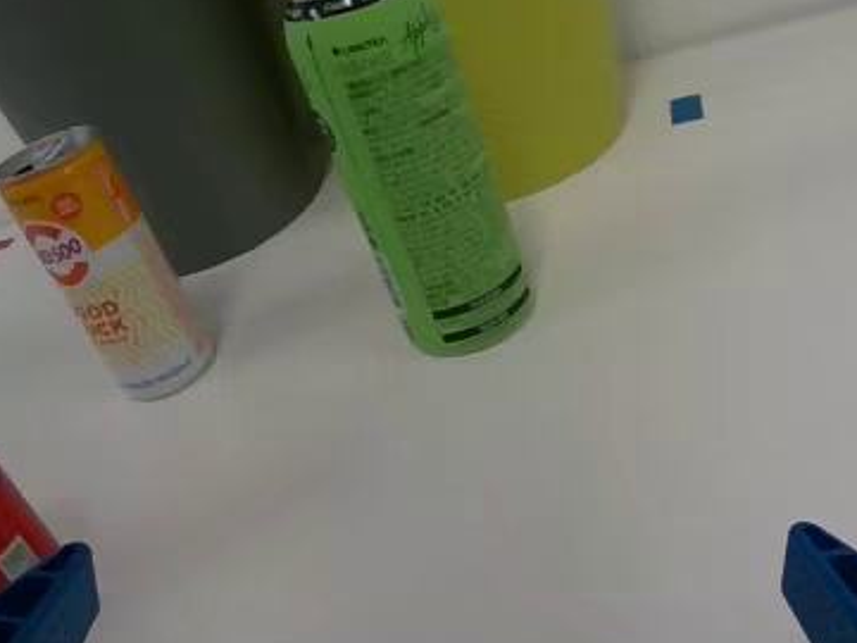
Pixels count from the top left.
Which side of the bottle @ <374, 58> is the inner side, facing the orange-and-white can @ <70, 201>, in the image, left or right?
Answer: left
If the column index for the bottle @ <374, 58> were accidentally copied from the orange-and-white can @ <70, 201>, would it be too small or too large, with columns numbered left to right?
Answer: too small
